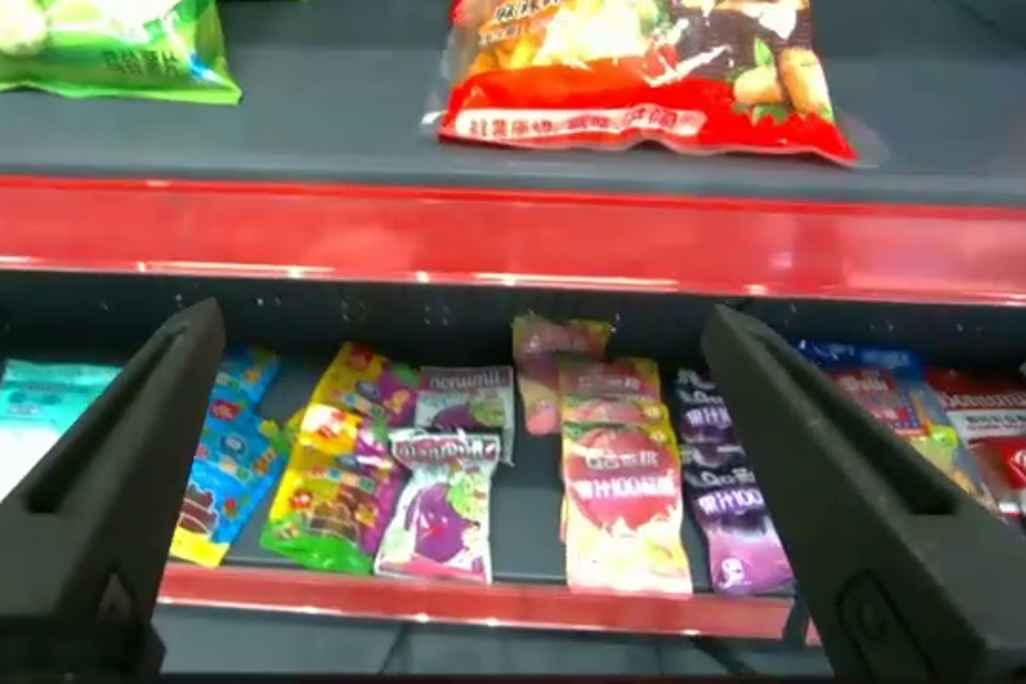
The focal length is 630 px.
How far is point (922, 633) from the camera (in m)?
0.07
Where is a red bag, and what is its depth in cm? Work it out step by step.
Location: (650, 76)
Endpoints: (456, 63), (824, 82)
Apparent size = √((824 − 456)² + (82 − 63)²) = 368 px
Physical size ≈ 15.7 cm
Distance from the camera = focal length × physical size ÷ apparent size = 630 × 15.7 ÷ 368 = 26.9 cm
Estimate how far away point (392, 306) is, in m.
0.71
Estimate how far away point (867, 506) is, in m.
0.08
